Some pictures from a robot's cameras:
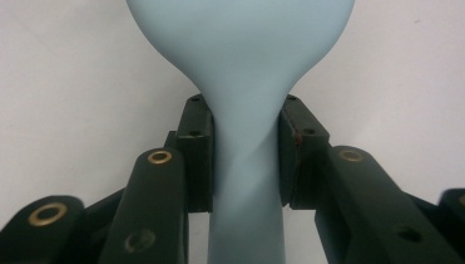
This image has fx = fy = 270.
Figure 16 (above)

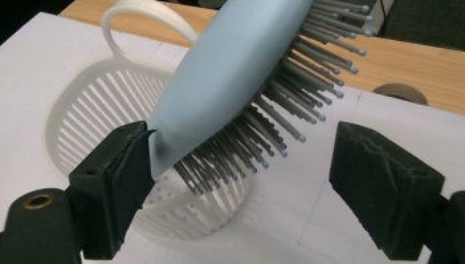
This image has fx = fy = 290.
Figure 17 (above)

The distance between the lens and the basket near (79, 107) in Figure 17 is 21.3 centimeters.
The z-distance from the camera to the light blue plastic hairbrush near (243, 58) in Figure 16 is 8.3 centimeters.
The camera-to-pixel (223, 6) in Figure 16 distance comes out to 7.7 centimeters.
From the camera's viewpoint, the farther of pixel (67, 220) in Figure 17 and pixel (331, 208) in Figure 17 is pixel (331, 208) in Figure 17.
